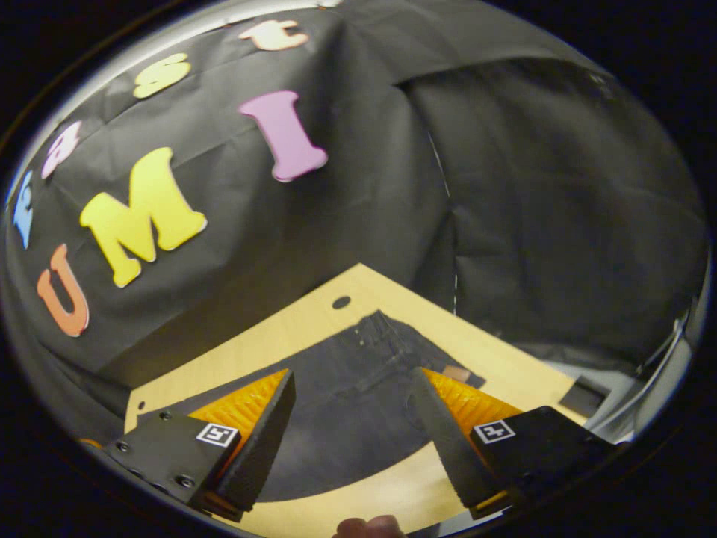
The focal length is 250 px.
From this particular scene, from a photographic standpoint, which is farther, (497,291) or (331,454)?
(497,291)

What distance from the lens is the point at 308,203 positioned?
626mm

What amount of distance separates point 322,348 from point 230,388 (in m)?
0.252

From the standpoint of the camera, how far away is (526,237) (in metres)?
0.675

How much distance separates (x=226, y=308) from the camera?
60.0cm

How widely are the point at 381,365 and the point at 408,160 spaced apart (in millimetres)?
679

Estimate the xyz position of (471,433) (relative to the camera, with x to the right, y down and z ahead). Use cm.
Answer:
(4.3, 6.9, 6.2)

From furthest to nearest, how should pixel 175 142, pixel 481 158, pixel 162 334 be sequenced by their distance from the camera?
pixel 481 158 > pixel 162 334 > pixel 175 142

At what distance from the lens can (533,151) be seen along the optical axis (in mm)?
493

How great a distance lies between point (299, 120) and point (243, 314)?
2.131ft

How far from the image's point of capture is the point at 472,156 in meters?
0.647

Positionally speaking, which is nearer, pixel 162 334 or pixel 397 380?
pixel 397 380

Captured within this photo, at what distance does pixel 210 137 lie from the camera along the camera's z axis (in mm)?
445

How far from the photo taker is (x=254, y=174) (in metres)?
0.523

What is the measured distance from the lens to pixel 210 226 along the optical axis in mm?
511

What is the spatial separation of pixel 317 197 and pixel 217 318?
0.486 meters

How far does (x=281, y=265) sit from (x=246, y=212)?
19.5cm

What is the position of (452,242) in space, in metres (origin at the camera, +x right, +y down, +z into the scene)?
(0.361, -0.117, 0.869)

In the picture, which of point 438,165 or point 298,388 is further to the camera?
point 438,165

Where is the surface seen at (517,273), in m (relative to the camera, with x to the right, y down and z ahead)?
(0.602, 0.013, 0.763)

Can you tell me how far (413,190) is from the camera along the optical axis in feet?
2.438

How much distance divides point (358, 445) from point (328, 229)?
604 millimetres

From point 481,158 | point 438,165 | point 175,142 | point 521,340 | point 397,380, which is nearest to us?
point 397,380
